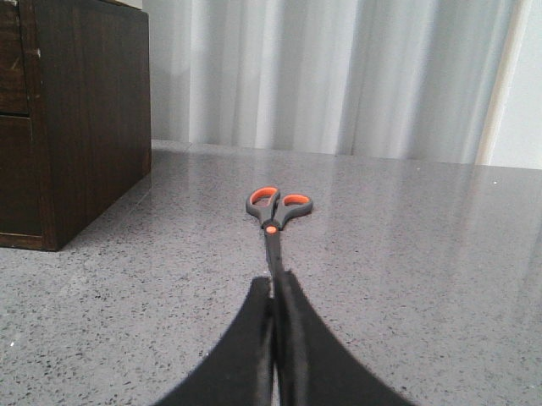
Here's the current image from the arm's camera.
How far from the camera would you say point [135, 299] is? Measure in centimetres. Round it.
30 centimetres
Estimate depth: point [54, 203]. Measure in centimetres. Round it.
34 centimetres
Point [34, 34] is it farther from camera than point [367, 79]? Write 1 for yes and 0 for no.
0
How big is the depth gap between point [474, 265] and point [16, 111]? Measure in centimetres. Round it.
8 centimetres
